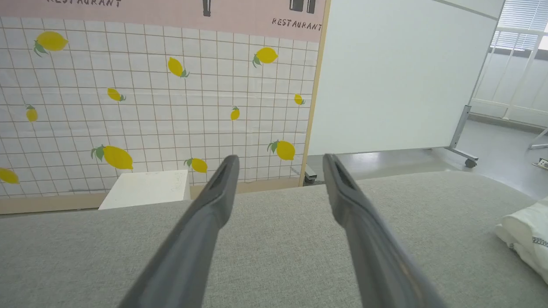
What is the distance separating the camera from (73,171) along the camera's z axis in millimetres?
696

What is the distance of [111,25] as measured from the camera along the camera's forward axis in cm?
55.5

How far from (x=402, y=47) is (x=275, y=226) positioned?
46.57 inches

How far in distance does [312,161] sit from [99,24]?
101.7 centimetres

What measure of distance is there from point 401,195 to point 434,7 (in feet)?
3.81

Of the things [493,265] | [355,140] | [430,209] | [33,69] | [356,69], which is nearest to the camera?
[493,265]

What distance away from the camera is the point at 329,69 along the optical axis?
992mm

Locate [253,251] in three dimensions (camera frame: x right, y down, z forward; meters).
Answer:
(-0.023, 0.107, 0.242)

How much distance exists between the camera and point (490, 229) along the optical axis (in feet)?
0.98

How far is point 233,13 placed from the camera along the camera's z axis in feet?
2.07

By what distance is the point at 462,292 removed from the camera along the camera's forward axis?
8.11 inches

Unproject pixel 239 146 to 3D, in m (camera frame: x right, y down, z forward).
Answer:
(-0.133, -0.029, 0.825)

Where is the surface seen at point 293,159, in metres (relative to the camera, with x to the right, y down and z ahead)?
(0.079, 0.020, 0.915)

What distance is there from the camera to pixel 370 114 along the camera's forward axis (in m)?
1.17

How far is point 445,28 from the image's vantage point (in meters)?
1.08

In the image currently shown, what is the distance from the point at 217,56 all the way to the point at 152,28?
19.1 centimetres

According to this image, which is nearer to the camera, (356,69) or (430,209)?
(430,209)

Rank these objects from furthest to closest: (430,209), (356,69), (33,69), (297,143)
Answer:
(356,69) > (297,143) > (33,69) > (430,209)

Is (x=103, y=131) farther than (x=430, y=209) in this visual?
Yes

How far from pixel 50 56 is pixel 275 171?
0.79 m

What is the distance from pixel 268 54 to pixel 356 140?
0.75 metres

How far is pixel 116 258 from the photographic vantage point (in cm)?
21.9

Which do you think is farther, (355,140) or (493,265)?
(355,140)
